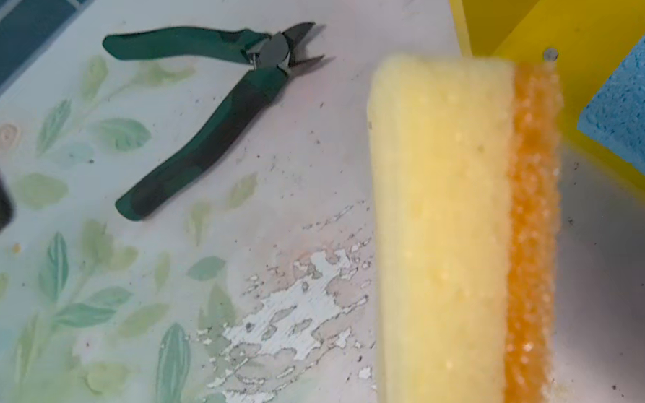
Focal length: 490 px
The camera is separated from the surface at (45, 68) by 0.498 m.
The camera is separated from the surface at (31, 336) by 0.395 m.
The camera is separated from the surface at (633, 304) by 0.230 m.
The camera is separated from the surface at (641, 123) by 0.240 m.
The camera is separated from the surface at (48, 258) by 0.417 m.
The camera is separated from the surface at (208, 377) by 0.325 m.
